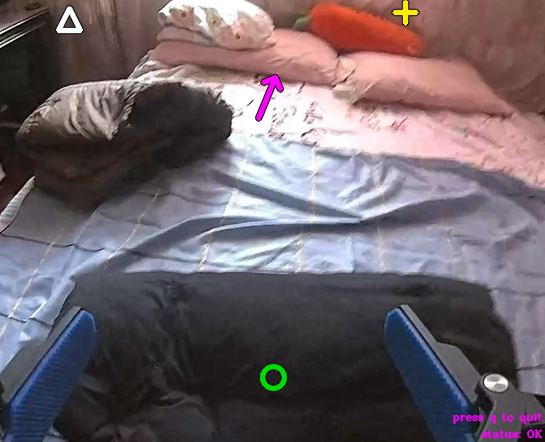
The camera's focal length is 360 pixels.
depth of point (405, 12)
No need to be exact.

121 centimeters

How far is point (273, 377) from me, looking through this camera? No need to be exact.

33 centimeters

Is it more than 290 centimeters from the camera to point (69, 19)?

no

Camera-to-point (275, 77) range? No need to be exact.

113 centimeters

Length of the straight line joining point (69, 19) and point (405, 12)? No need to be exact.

146 centimeters

